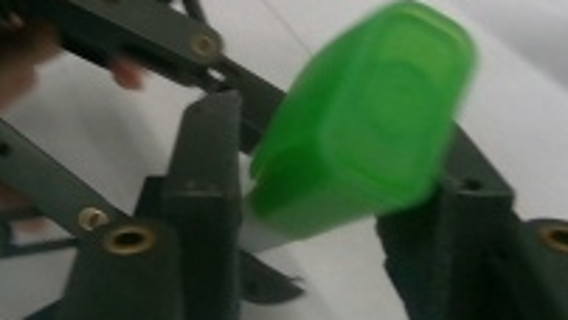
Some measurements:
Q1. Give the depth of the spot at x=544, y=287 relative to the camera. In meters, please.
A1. It's roughly 0.065 m from the lens.

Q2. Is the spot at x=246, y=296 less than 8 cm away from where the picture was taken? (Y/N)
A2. N.

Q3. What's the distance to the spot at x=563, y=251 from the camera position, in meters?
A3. 0.071 m.

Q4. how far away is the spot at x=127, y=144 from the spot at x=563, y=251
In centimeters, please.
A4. Approximately 18.9 cm.

